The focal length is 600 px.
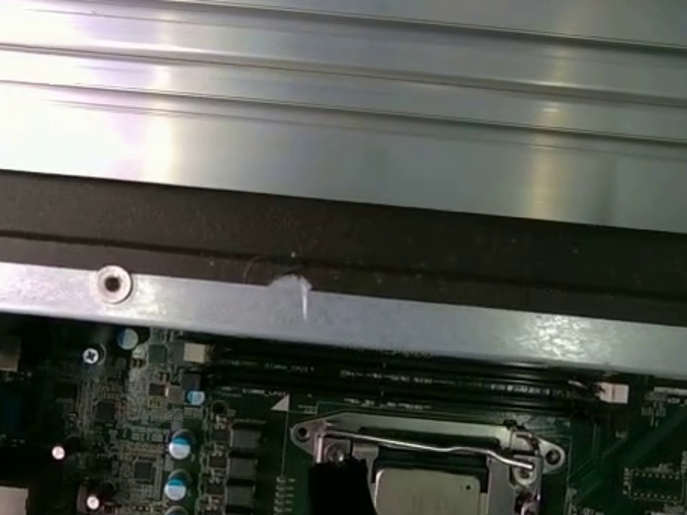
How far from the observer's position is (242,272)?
7.7cm

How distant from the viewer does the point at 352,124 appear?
0.842 feet

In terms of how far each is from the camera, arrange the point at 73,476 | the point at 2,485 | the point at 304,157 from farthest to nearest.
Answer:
the point at 304,157
the point at 73,476
the point at 2,485

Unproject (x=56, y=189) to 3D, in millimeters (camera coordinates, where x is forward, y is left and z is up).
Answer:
(73, 37, 9)

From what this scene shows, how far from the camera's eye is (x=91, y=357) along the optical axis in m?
0.218

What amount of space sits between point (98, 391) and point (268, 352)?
0.066 meters

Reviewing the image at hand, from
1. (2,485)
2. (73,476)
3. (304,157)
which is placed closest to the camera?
(2,485)

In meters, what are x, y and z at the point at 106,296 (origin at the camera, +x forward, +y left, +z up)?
(0.075, 0.031, -0.005)

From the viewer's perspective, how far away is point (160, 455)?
221 mm

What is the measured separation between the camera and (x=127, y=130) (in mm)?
250

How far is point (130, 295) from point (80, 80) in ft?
0.679

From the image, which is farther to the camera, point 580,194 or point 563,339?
point 580,194

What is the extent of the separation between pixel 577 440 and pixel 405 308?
0.186m

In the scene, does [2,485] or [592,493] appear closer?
[2,485]

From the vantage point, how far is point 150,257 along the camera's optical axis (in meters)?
0.076

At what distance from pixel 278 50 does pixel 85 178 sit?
0.637ft

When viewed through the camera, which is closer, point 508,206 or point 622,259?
point 622,259

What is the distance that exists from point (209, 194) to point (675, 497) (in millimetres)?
237

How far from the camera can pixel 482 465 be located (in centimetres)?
22.7

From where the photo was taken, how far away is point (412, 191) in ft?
0.861

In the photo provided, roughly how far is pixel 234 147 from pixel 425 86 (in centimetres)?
8.5

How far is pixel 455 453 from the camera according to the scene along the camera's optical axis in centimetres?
22.7

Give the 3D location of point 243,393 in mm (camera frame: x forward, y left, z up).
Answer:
(224, 38, -51)
